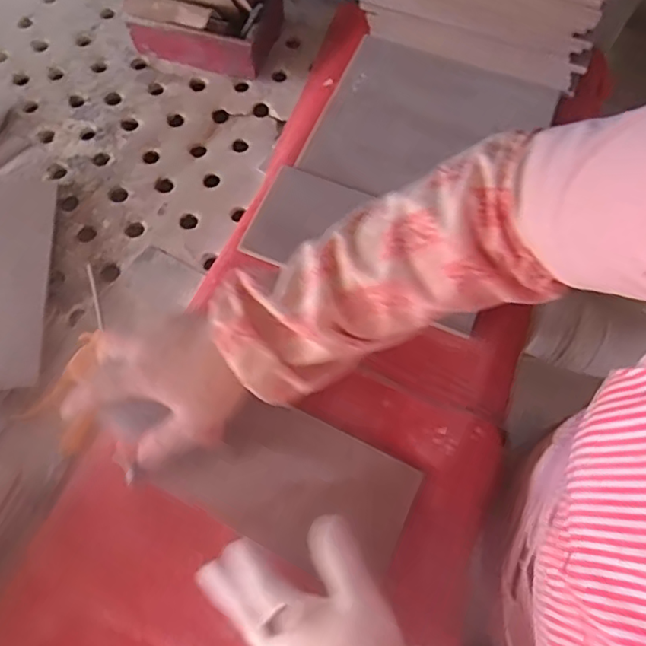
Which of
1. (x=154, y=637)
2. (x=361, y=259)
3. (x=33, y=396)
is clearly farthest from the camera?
(x=33, y=396)

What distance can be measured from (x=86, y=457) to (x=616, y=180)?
51.3 cm

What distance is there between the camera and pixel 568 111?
768mm

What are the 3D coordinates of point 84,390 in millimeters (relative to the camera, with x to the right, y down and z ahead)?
(-188, 50, 450)

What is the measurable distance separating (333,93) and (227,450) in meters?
0.450

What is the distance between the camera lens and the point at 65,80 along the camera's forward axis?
2.539ft

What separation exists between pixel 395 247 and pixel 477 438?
0.285m

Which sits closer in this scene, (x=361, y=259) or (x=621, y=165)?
(x=621, y=165)

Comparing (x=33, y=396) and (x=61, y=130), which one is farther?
(x=61, y=130)

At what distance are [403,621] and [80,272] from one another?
1.664 ft

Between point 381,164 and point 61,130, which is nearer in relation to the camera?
point 381,164

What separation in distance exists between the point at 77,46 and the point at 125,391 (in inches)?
24.57

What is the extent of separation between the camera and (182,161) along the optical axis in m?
0.742

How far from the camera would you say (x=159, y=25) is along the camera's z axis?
2.356ft

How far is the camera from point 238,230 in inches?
25.39

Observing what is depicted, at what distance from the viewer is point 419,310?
372mm

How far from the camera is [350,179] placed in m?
0.658

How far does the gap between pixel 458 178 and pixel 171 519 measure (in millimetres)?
402

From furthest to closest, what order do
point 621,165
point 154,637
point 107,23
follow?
point 107,23 → point 154,637 → point 621,165

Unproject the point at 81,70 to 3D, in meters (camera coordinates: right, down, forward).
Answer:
(-0.355, -0.374, 0.777)

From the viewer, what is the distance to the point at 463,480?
1.837 ft

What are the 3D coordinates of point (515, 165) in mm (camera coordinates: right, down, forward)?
(113, -93, 316)

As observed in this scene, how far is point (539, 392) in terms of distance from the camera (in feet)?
4.246
